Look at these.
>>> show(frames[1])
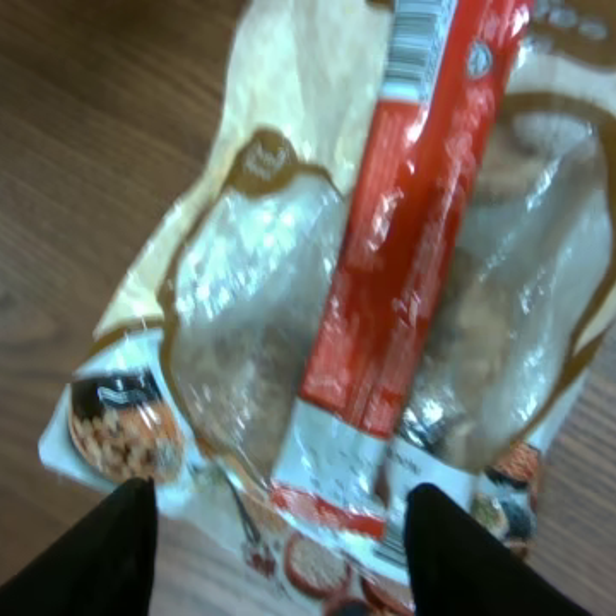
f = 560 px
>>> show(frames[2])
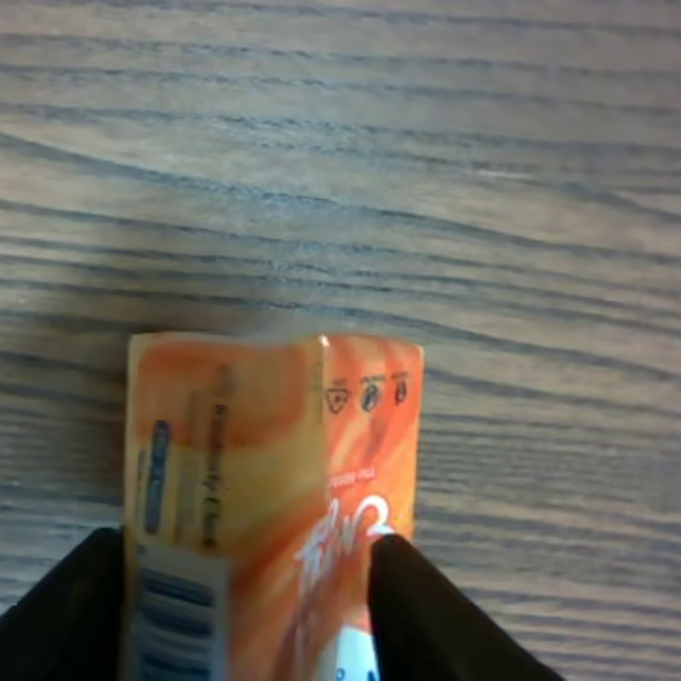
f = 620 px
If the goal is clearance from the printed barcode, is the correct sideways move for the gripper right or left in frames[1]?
left
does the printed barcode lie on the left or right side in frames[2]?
left
